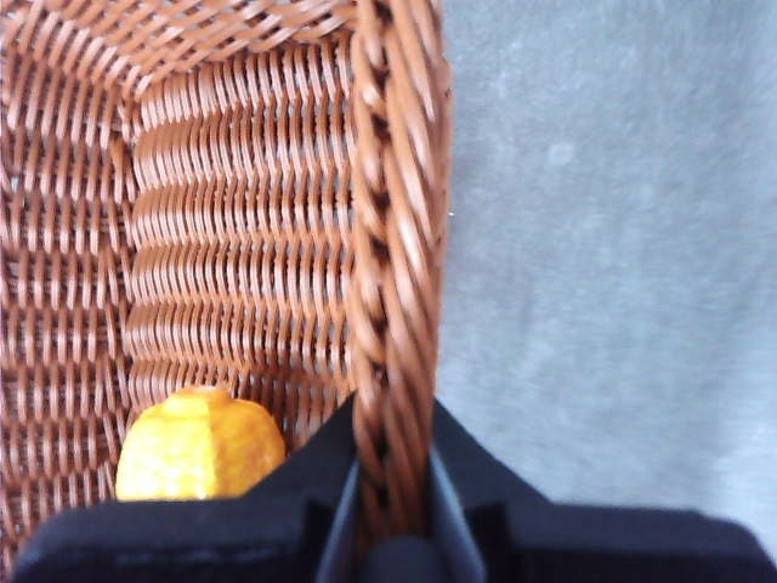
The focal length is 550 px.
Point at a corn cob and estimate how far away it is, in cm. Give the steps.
Position in the image: (200, 443)
Endpoints: (123, 443), (285, 443)
Apparent size = 285 - 123 = 162 px
True size ≈ 4.6 cm
Distance from the camera = focal length * true size / apparent size = 550 * 4.6 / 162 = 15.6 cm
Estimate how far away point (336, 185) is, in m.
0.179
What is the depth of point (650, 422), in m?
0.216
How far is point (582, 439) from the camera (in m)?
0.226
